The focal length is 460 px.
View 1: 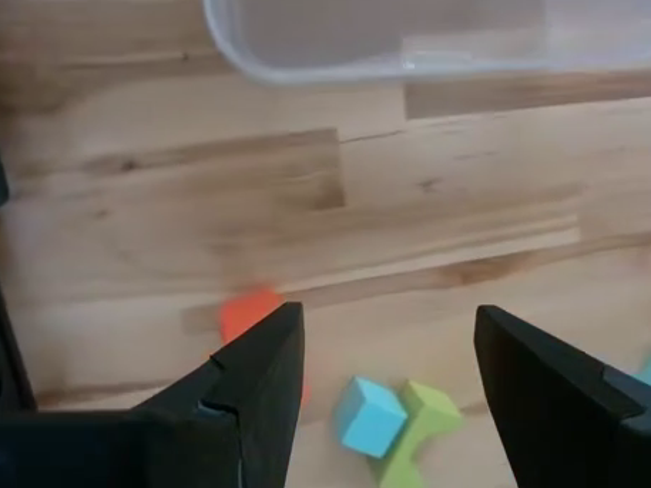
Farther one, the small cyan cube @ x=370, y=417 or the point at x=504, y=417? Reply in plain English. Farther: the small cyan cube @ x=370, y=417
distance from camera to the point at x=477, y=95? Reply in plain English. It's about 0.259 m away.
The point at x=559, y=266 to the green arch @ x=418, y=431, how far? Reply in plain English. I get 0.141 m.
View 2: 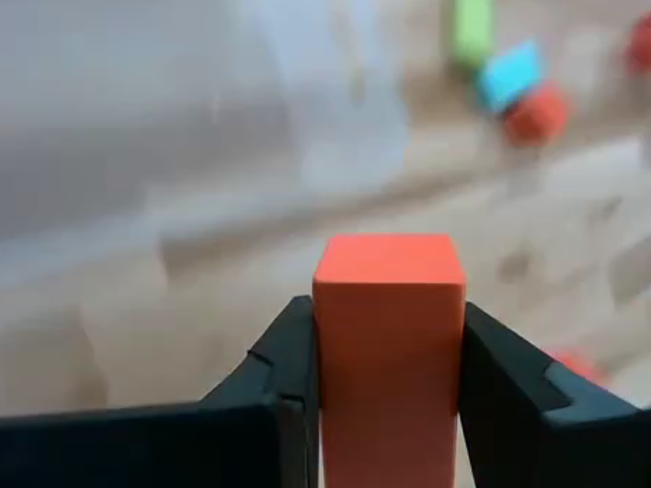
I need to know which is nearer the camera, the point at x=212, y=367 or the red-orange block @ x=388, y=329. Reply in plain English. The red-orange block @ x=388, y=329, by the look of it.
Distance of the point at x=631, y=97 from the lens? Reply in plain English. About 0.409 m from the camera.
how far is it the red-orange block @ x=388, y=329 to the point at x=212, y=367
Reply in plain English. The distance is about 0.170 m.
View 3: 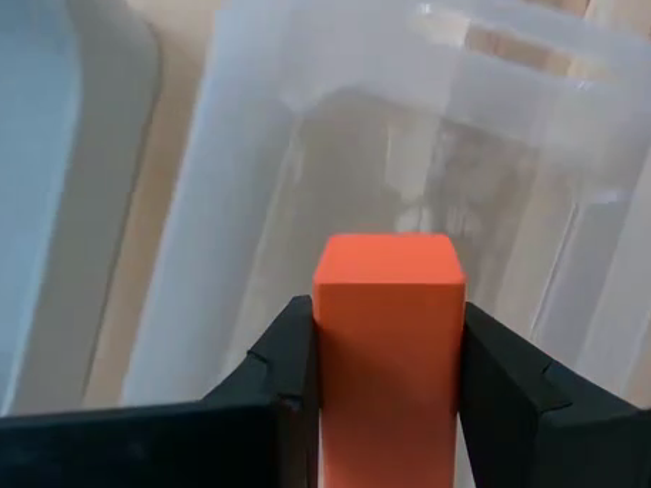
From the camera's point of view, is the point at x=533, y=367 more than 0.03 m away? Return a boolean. True
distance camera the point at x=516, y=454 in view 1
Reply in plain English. 0.080 m.
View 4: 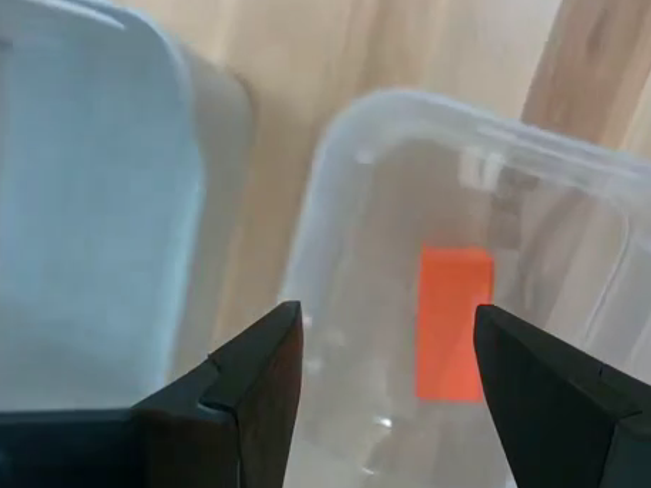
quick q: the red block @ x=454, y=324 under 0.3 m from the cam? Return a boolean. True
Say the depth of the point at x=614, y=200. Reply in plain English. Somewhere near 0.195 m.
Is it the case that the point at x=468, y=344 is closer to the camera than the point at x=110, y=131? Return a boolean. True
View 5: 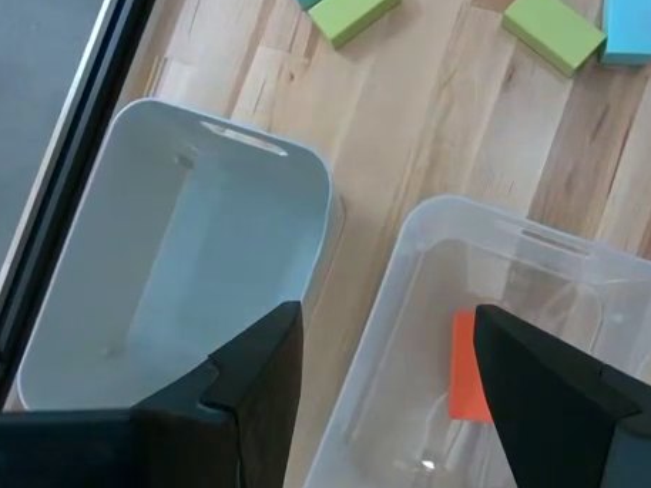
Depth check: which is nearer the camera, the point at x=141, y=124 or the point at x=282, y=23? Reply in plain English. Should be the point at x=141, y=124.
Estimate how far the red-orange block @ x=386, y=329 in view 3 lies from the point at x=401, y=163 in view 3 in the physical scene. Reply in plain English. Approximately 0.114 m.
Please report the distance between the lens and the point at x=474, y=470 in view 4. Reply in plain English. The point at x=474, y=470 in view 4 sits about 0.237 m away.
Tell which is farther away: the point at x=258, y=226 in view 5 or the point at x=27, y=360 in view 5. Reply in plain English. the point at x=258, y=226 in view 5
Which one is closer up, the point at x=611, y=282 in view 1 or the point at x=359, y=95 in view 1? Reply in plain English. That's the point at x=359, y=95 in view 1.
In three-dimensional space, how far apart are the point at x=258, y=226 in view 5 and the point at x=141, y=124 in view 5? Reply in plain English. ~0.099 m
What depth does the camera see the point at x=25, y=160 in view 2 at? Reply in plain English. It's roughly 0.213 m from the lens.
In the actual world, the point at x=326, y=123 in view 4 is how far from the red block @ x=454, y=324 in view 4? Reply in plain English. It comes to 0.106 m.
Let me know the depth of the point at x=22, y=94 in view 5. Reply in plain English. Roughly 1.469 m from the viewpoint.
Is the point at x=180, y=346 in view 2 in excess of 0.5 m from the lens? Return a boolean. False
